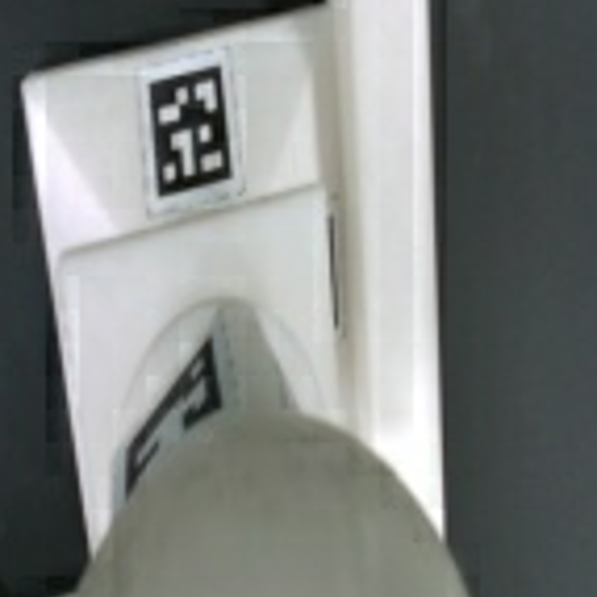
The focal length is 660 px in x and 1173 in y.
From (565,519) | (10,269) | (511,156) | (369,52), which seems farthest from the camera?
(565,519)

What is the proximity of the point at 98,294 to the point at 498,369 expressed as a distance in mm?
145

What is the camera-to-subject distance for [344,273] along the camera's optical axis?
199 millimetres

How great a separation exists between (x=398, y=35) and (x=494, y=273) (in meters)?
0.073

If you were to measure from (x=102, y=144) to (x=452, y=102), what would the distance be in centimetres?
10.8

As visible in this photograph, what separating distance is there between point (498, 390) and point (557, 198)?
0.041m

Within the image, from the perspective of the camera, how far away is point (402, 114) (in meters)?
0.176

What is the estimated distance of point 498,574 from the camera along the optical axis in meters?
0.244

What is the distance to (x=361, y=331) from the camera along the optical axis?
0.617 ft

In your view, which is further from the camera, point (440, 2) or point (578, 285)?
point (578, 285)

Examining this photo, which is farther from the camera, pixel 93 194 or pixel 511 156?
pixel 511 156

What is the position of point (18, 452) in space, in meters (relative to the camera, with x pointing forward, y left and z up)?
(0.205, 0.087, -0.027)

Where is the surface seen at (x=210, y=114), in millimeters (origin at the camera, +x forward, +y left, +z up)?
(181, 24, 29)

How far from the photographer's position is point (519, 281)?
225 millimetres

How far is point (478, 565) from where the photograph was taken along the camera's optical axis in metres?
0.242

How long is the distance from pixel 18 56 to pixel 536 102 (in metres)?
0.159

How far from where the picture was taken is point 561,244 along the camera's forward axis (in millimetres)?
225

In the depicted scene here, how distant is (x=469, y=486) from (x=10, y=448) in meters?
0.154

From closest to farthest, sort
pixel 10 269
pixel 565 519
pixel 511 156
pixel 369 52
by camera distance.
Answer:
pixel 369 52 → pixel 10 269 → pixel 511 156 → pixel 565 519

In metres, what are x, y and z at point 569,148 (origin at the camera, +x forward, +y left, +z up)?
(0.220, -0.089, 0.028)

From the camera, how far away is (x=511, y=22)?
0.687 ft

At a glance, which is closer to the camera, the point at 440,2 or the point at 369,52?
the point at 369,52

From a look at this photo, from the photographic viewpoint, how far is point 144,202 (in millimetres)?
176
